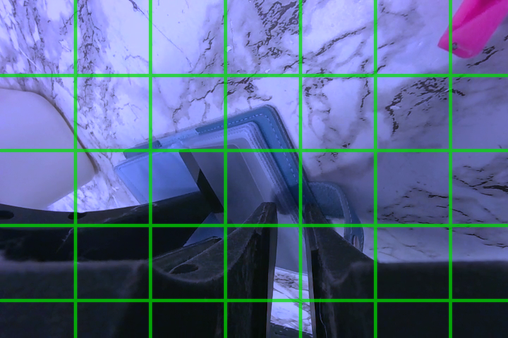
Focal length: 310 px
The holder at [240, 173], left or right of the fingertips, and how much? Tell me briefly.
Close to 2.6 cm to the left.
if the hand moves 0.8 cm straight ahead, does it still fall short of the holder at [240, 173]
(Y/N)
Y
